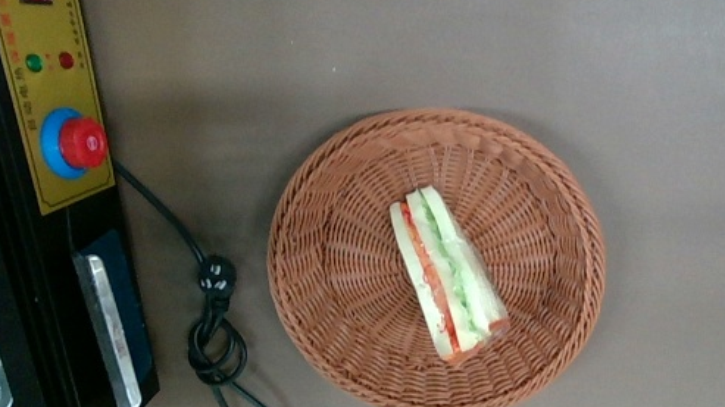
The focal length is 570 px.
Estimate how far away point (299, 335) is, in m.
0.522
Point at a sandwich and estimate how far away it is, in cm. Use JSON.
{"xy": [449, 275], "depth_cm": 45.8}
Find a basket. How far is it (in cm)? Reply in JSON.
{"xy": [553, 303], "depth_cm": 52.9}
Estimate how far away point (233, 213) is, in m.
0.550
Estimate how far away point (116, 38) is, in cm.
50.6
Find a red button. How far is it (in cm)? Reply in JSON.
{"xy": [84, 143], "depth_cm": 47.6}
